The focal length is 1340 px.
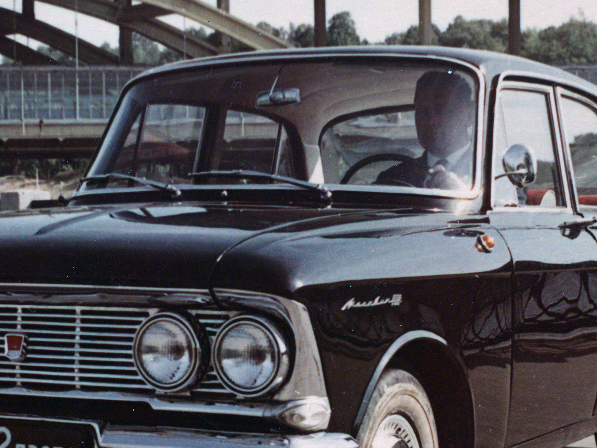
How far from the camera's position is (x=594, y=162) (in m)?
6.12

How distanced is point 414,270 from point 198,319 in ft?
2.54

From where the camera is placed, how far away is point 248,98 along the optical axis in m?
5.40

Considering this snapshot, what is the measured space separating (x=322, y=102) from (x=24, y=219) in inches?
53.3

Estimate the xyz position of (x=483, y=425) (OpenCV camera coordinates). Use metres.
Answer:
(0.62, 0.67, 4.58)

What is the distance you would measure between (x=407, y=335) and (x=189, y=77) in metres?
1.89

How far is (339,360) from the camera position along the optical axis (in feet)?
12.5

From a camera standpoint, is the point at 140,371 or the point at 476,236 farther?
the point at 476,236

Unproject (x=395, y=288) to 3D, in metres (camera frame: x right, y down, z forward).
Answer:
(0.29, 0.19, 4.08)

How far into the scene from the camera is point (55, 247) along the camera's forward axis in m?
3.93

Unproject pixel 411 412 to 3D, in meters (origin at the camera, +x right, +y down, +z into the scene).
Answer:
(0.35, 0.59, 4.27)

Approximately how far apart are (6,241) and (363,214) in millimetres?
1205

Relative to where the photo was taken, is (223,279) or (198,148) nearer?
(223,279)

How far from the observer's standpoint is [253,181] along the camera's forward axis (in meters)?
5.03

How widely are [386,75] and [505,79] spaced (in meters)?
0.47

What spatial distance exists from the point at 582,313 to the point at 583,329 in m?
0.06

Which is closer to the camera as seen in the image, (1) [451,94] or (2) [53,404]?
(2) [53,404]

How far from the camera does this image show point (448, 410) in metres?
4.53

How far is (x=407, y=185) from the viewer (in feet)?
16.1

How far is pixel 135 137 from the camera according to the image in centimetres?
556

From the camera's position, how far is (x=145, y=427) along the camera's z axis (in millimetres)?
3716
